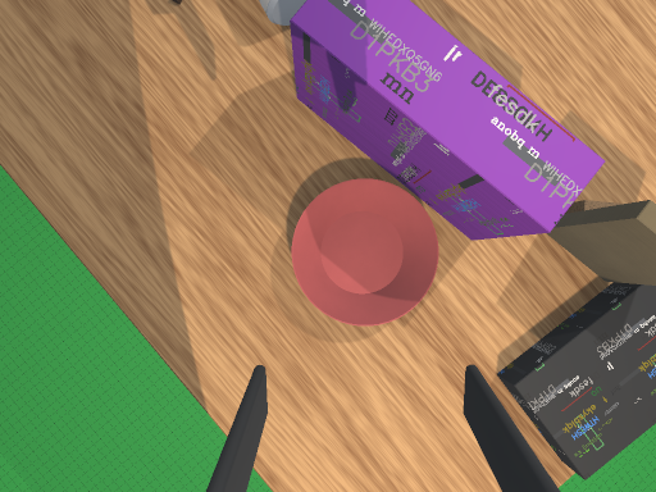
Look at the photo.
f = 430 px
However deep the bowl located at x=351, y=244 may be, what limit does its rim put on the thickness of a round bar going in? 142 mm
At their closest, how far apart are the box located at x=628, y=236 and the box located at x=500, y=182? 51 mm
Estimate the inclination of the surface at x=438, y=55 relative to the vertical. 90 deg
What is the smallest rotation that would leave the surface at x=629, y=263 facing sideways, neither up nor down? 0 deg
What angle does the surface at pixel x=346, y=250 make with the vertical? 90 deg
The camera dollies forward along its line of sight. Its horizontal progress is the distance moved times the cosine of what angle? 87 deg
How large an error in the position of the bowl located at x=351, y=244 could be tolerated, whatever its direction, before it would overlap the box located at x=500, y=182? 12 mm
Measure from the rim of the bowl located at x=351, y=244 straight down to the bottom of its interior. 29 mm
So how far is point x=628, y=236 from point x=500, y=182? 140 mm
